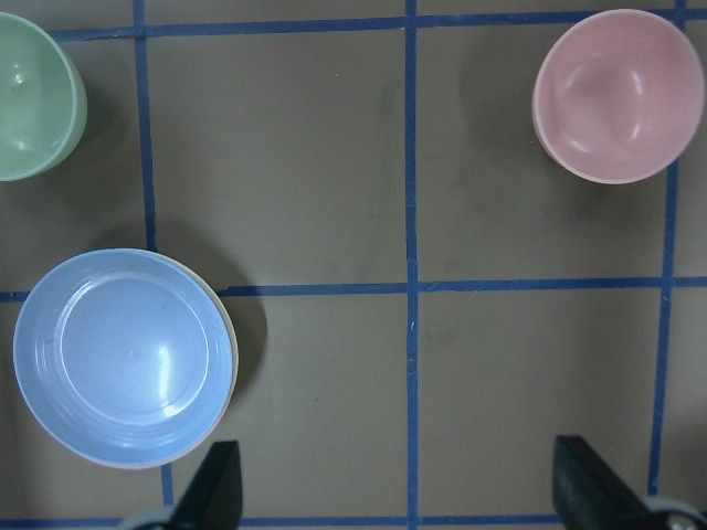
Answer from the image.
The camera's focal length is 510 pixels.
| the pink plate at (620, 93) left/right of gripper | Right. |
| forward reach from the jaw tips to the pink plate at (620, 93) | 0.310 meters. |
| the blue plate at (126, 350) separation from fingertips | 0.410 meters. |
| Up or down in image to aim the jaws at the pink plate at (620, 93) | Up. |
